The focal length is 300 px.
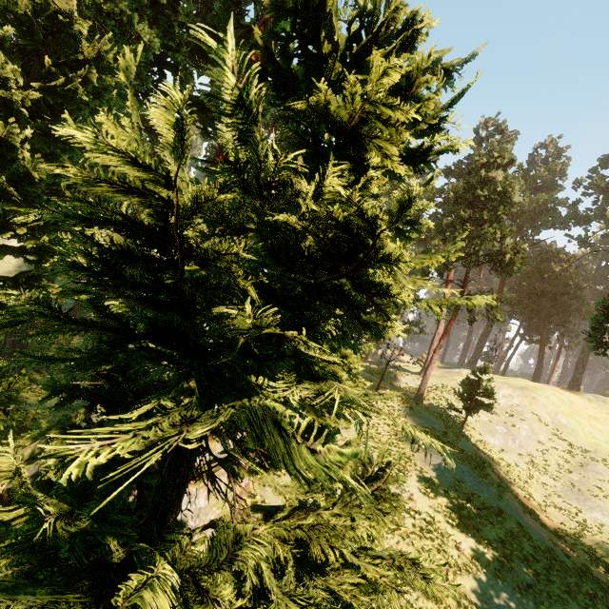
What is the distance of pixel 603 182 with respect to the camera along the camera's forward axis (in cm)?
4028

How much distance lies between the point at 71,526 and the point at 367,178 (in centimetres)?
378

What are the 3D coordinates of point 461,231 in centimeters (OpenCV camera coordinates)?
(1343, -621, 2597)

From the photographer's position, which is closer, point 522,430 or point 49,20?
point 49,20

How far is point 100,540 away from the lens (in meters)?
2.86

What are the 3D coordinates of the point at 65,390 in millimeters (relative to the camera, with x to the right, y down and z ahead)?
(-4866, 1751, 6191)

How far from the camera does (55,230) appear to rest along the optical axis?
35.8 ft

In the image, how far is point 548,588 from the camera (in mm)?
12281

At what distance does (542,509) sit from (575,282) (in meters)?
42.4

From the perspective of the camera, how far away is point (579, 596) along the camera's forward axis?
41.4 feet

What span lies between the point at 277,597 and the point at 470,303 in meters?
4.95

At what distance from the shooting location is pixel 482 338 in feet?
159

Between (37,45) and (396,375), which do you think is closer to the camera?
(37,45)

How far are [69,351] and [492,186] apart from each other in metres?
31.3

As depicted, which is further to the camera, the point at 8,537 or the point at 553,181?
the point at 553,181

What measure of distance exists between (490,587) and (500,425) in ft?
67.9

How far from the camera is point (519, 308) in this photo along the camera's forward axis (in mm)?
49250

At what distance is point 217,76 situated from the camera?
1784mm

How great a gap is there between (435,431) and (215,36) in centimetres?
3275

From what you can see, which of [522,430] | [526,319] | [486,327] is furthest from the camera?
[526,319]

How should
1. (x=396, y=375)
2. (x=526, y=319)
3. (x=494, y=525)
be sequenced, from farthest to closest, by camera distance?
1. (x=526, y=319)
2. (x=396, y=375)
3. (x=494, y=525)

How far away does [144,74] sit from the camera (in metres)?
18.5

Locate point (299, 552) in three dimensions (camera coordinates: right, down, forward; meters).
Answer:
(-0.08, 3.92, 4.82)
